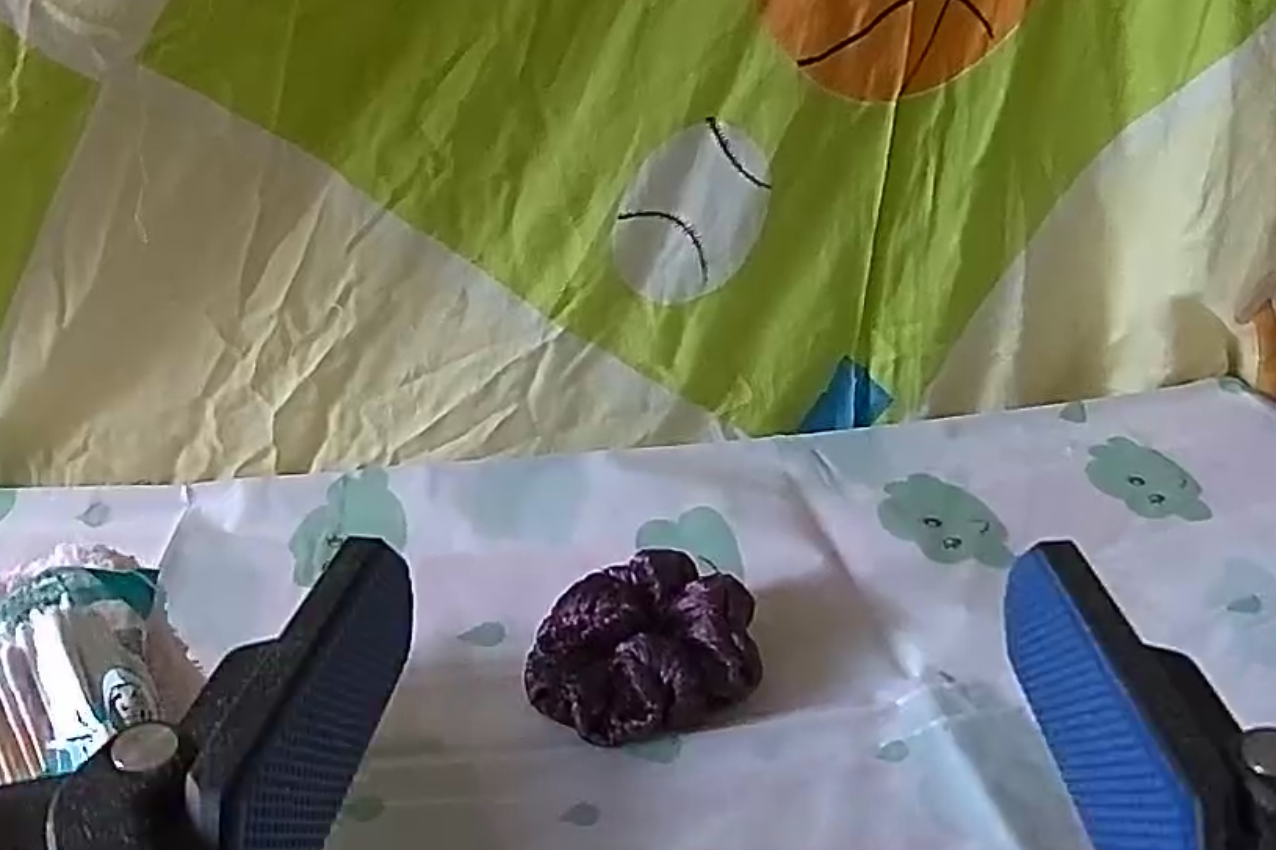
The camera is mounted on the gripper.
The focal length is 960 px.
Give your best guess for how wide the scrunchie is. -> ~6.5 cm.
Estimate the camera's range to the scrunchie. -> ~24.3 cm.
